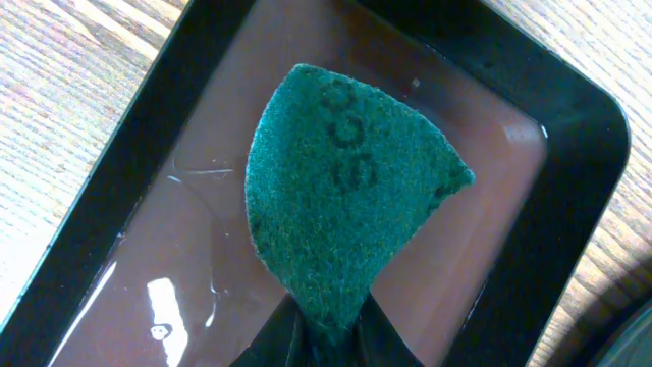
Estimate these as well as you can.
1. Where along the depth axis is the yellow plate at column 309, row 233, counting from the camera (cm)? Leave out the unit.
not in this picture
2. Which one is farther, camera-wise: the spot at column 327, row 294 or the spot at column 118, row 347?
spot at column 118, row 347
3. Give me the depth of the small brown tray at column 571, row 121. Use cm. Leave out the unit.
16.4
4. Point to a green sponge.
column 346, row 204
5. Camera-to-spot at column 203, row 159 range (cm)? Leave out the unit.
15.2
